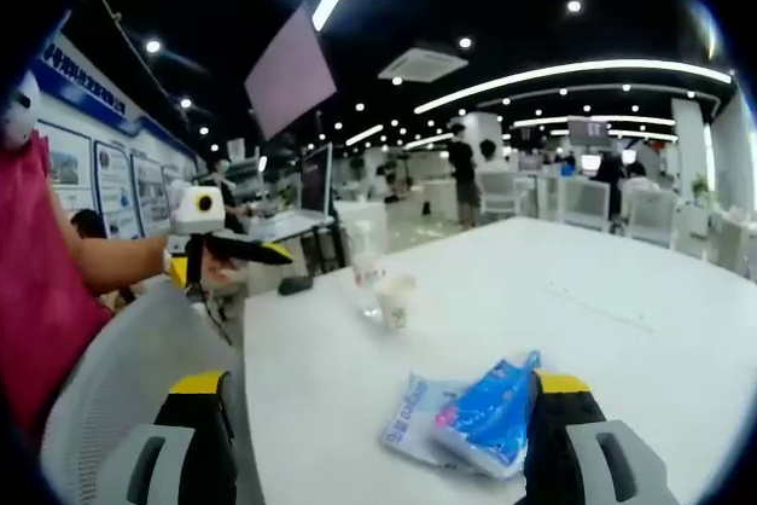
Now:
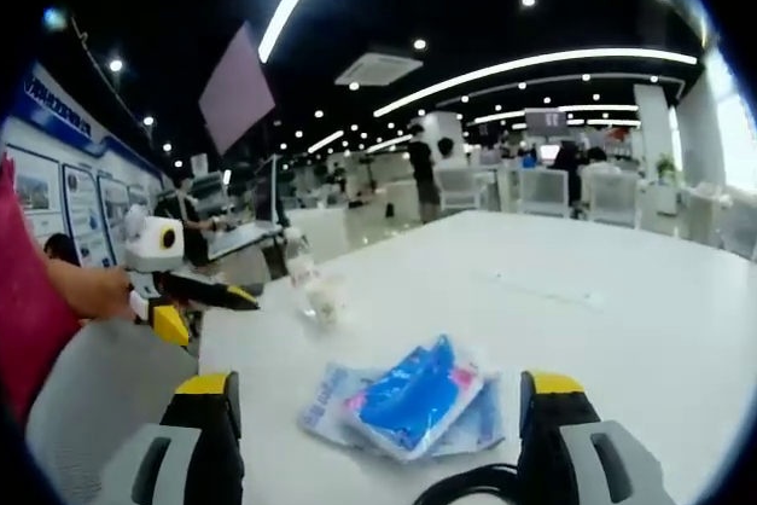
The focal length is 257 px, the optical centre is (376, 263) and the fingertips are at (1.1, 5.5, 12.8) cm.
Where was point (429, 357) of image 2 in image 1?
[522, 373]
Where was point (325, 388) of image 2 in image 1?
[408, 402]
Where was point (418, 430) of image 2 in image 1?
[512, 446]
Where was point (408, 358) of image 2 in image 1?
[492, 371]
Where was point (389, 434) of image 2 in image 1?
[488, 451]
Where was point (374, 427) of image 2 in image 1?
[476, 446]
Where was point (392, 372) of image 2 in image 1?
[477, 386]
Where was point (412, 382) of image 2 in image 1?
[508, 399]
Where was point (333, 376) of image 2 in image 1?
[416, 389]
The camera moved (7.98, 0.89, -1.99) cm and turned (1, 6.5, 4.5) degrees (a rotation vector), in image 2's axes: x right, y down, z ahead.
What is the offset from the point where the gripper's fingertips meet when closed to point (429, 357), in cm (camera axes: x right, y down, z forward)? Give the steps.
In image 1: (522, 373)
Lens distortion: too large to triangulate
Depth by eye ≈ 24.9 cm
Right of the camera ≈ 5.4 cm
Down from the camera ≈ 9.7 cm
Offset = (right, down, depth) - fingertips = (5.4, 9.7, 24.9) - (1.1, 5.5, 12.8) = (4.3, 4.2, 12.1) cm
Between the fingers? no
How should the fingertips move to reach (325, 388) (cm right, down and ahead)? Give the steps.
In image 1: (408, 402)
Lens distortion: too large to triangulate
Depth by eye ≈ 27.8 cm
Right of the camera ≈ -6.2 cm
Down from the camera ≈ 15.1 cm
Offset = (right, down, depth) - fingertips = (-6.2, 15.1, 27.8) - (1.1, 5.5, 12.8) = (-7.3, 9.6, 15.0) cm
Between the fingers? no
